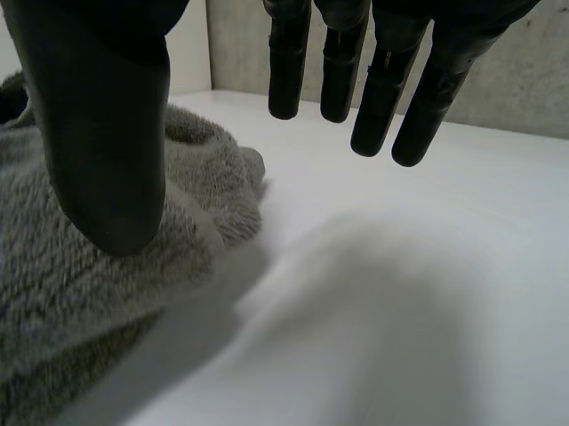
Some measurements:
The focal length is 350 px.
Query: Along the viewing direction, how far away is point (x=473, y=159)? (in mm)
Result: About 443 mm.
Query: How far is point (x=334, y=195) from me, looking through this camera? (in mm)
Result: About 336 mm.
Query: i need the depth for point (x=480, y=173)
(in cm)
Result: About 40.2 cm.
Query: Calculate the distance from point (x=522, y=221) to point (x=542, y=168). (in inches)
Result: About 6.4 in.
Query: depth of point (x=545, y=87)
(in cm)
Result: About 51.1 cm.
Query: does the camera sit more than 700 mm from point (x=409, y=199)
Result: No.
